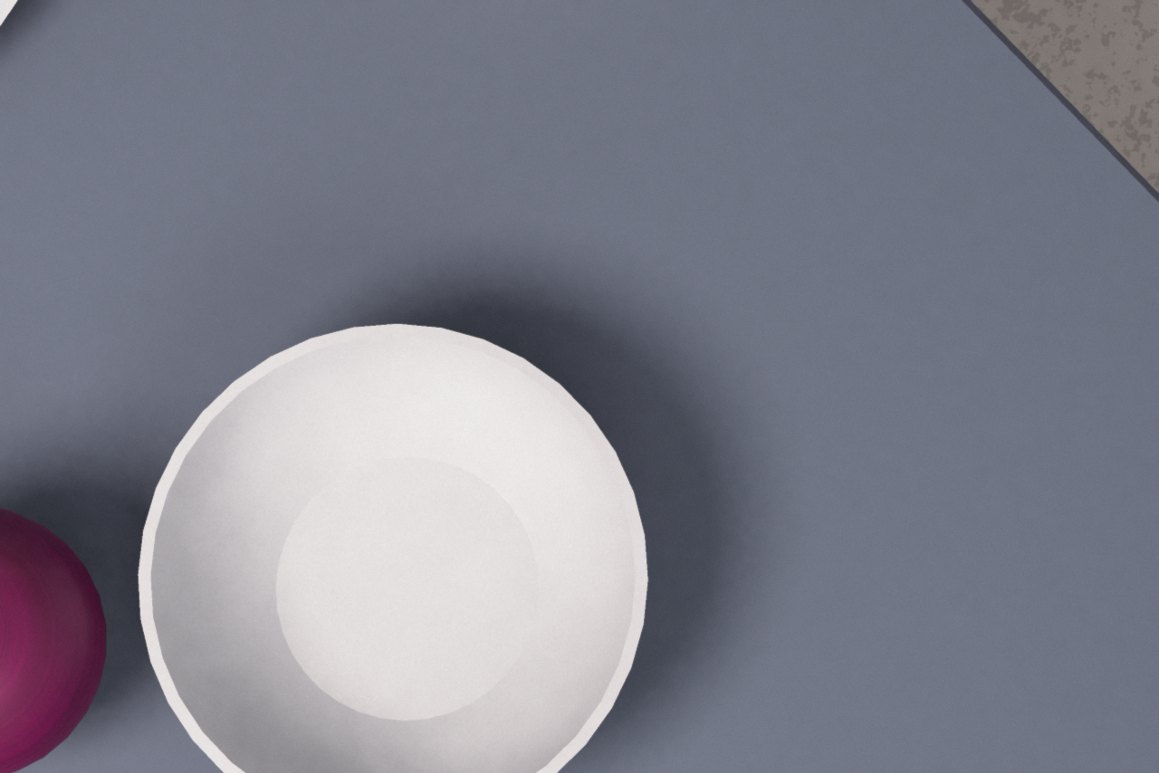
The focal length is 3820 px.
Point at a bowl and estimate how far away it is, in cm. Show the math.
Pixel: (393, 563)
Edges: (141, 548), (645, 548)
Apparent span = 645 - 141 = 504 px
Actual span ≈ 12.2 cm
Depth = focal length × actual span / apparent span = 3820 × 12.2 / 504 = 92.5 cm
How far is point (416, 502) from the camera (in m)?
0.953
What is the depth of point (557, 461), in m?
0.939
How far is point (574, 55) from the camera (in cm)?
97.0
